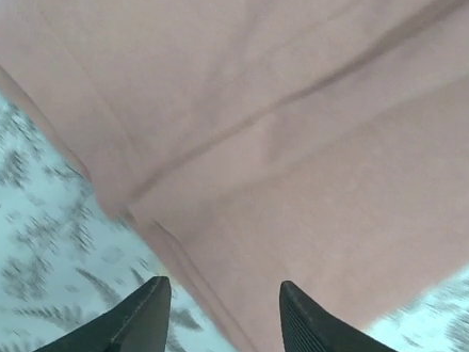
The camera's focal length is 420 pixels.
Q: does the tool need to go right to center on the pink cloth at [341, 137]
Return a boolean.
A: true
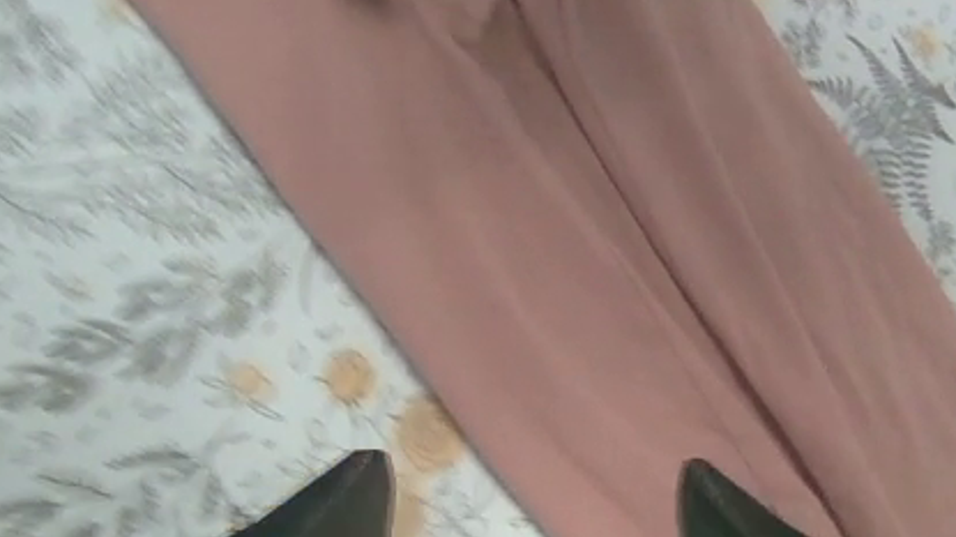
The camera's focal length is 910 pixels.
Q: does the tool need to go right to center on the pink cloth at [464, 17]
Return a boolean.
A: false
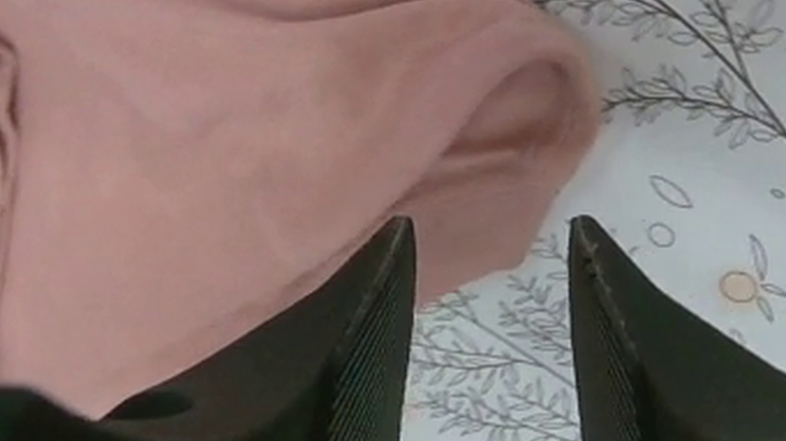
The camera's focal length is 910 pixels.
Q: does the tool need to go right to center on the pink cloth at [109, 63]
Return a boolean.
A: false
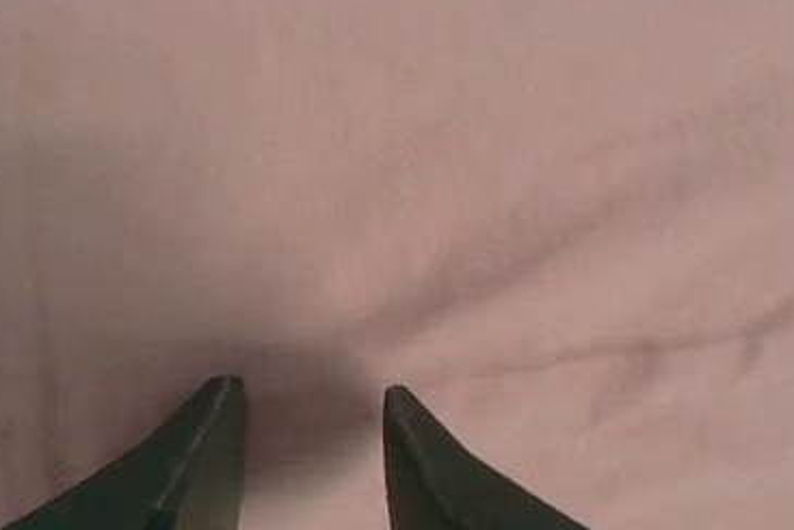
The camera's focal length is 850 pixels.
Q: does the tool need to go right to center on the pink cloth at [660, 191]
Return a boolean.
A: true
